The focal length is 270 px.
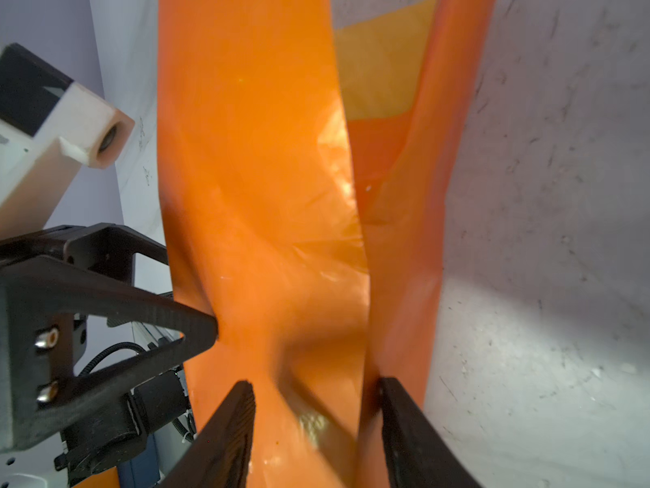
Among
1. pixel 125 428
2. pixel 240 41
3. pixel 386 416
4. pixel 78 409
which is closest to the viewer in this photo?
pixel 240 41

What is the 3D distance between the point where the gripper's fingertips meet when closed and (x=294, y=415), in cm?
1.9

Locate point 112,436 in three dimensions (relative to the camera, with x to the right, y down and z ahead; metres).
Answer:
(-0.244, 0.206, 0.307)

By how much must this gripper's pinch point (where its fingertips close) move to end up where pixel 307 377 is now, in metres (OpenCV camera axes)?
(-0.003, -0.004, 0.003)

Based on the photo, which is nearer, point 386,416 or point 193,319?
point 386,416

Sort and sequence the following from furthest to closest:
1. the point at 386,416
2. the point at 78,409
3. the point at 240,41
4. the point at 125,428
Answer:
the point at 125,428 → the point at 78,409 → the point at 386,416 → the point at 240,41

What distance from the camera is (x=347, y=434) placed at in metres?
0.09

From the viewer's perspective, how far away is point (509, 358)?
0.13m

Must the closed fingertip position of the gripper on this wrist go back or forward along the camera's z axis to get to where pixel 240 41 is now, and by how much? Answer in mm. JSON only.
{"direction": "back", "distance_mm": 31}

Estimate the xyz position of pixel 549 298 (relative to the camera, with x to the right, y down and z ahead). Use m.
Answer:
(0.089, 0.020, 0.113)

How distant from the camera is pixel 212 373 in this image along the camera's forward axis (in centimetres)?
14.7

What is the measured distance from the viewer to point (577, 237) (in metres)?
0.10

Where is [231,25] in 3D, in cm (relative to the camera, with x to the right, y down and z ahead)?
(-2.3, -5.0, 6.5)

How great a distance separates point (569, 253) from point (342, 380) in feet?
0.31

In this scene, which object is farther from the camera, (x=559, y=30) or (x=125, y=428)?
(x=125, y=428)

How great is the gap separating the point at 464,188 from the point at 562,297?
53mm

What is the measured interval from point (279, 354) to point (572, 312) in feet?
0.37

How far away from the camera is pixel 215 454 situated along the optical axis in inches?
2.53

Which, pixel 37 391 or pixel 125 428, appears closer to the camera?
pixel 37 391

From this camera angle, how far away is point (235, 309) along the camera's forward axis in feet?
0.39

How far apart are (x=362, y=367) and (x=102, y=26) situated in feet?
2.00

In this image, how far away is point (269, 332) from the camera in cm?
10.7

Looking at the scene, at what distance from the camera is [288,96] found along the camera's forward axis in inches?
2.41

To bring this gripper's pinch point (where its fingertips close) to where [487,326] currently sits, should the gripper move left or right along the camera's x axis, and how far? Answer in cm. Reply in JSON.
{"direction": "right", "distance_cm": 7.8}

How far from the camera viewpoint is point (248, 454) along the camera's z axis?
0.09 metres

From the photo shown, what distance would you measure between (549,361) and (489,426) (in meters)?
0.04

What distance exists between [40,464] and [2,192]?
0.32m
